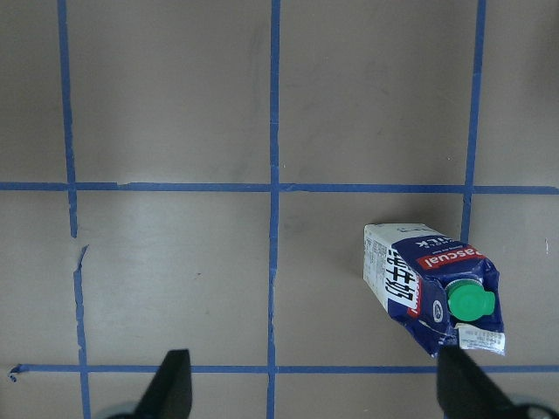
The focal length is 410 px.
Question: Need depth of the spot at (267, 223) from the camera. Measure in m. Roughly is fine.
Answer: 0.50 metres

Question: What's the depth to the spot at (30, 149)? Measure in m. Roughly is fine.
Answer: 0.48 metres

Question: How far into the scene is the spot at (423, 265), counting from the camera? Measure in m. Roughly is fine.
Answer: 0.34 metres

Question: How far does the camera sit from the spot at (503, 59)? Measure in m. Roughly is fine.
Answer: 0.47 metres

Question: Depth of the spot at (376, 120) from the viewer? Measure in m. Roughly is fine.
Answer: 0.48 metres

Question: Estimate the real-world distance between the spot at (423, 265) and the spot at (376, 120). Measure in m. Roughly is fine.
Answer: 0.21 metres

